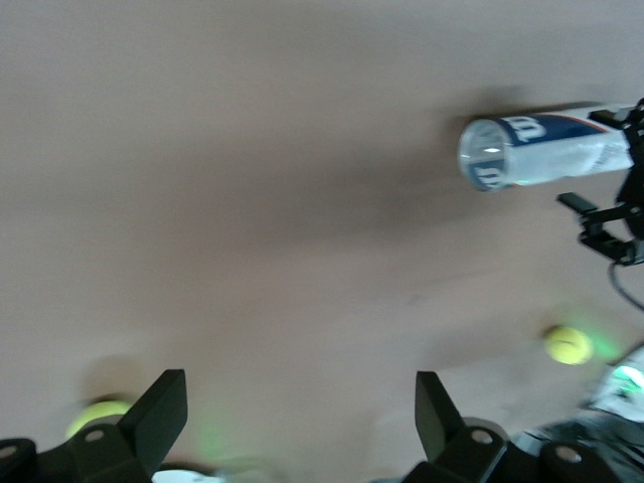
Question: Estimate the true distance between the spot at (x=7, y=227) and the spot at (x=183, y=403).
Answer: 30.1 cm

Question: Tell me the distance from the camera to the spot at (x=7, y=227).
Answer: 33.7 cm

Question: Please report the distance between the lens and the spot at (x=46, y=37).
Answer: 27.8 cm

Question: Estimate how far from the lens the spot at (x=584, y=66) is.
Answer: 42.8 cm

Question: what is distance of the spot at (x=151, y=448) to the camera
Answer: 12.2 cm

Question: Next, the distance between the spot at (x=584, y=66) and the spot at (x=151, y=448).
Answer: 52.8 cm

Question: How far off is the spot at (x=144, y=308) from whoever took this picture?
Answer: 42.0 cm

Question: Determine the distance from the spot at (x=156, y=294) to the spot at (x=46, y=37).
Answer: 24.5 cm

